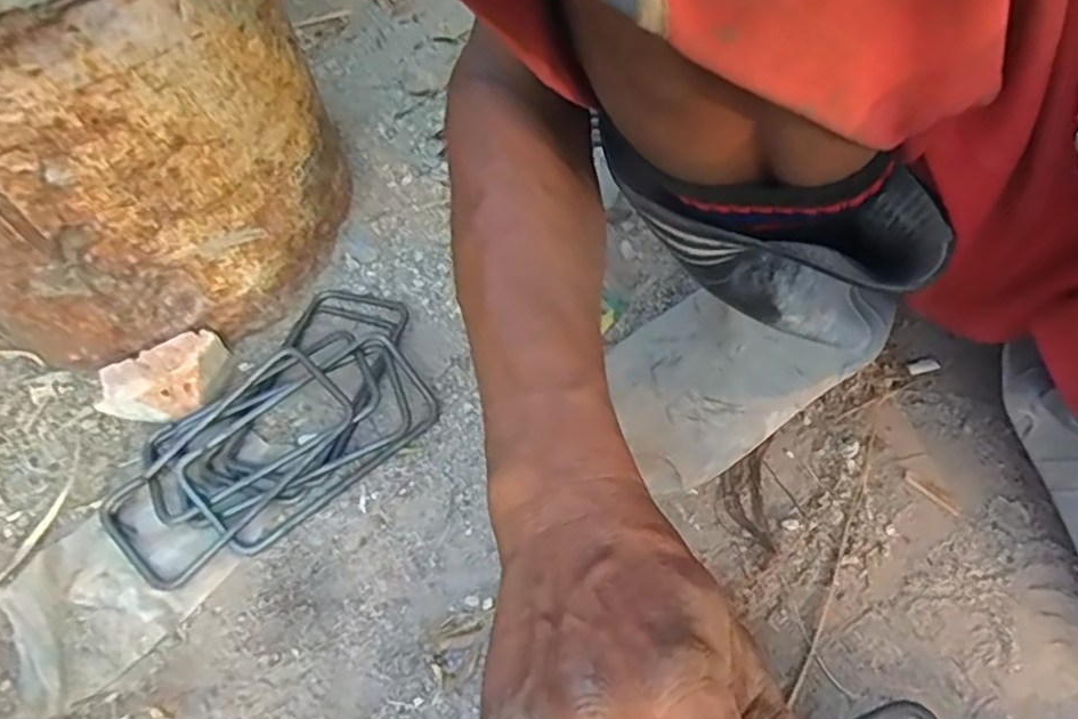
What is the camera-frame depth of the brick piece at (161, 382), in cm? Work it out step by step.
Edge pixels: (97, 411), (230, 354)
True size across the line of sight: about 9.3 cm
Apparent size = sqrt((230 - 97)^2 + (411 - 354)^2) = 145 px
Focal length: about 700 px
Distance = focal length * true size / apparent size = 700 * 9.3 / 145 = 44.9 cm
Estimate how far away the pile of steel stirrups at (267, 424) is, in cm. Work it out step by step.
Edge pixels: (115, 546), (409, 317)
True size across the line of sight: about 23.7 cm
Apparent size = sqrt((409 - 115)^2 + (546 - 317)^2) = 373 px
Distance = focal length * true size / apparent size = 700 * 23.7 / 373 = 44.5 cm
